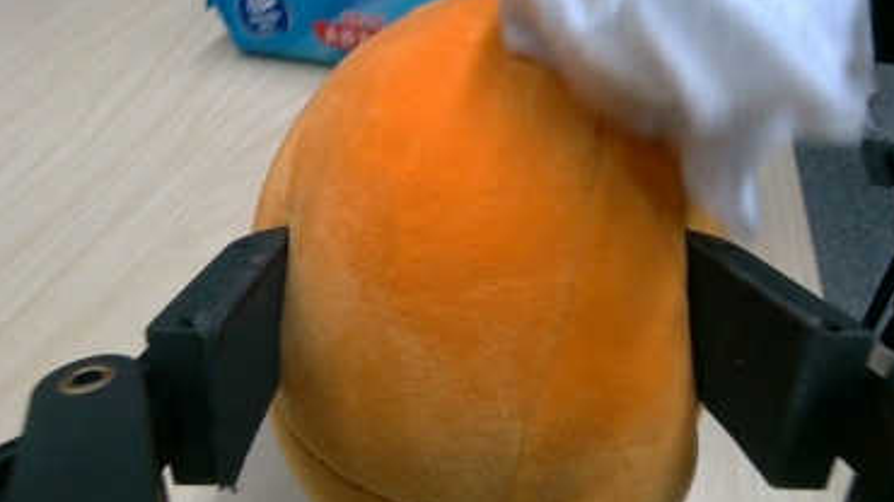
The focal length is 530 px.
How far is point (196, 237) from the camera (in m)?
0.224
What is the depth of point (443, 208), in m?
0.072
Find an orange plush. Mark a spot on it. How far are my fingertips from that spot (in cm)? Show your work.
Where the fingertips would meet: pixel (474, 259), depth: about 11.4 cm
Orange plush: pixel (484, 394), depth: about 7.0 cm
Forward = object depth - fingertip depth = 7.0 - 11.4 = -4.4 cm
Right of the fingertips: about -0.2 cm
Down from the fingertips: about 1.5 cm
Straight-line distance = sqrt(forward^2 + right^2 + down^2) = sqrt((-4.4)^2 + (-0.2)^2 + 1.5^2) = 4.7 cm
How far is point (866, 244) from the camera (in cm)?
102.4
